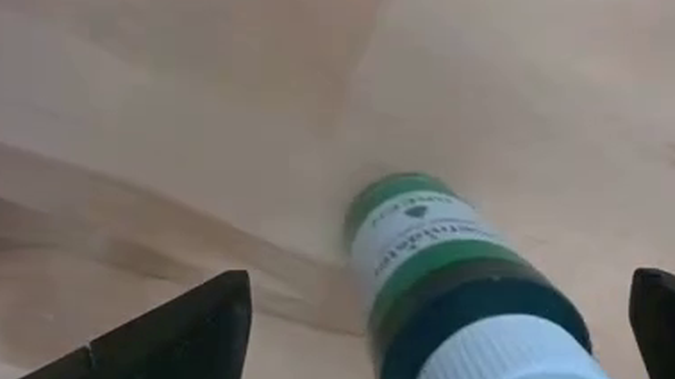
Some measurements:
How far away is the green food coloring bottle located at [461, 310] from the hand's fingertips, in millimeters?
14 mm
